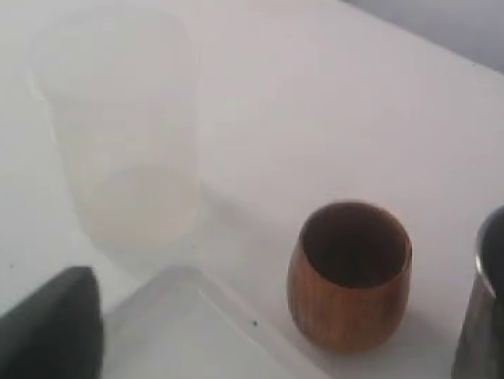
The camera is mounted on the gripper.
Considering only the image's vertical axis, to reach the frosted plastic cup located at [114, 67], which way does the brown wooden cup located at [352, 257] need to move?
Up
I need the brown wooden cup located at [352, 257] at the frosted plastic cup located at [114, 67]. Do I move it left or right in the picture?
Left
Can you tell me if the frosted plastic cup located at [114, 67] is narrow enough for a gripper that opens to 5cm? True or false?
False
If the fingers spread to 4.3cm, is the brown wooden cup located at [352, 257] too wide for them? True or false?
True
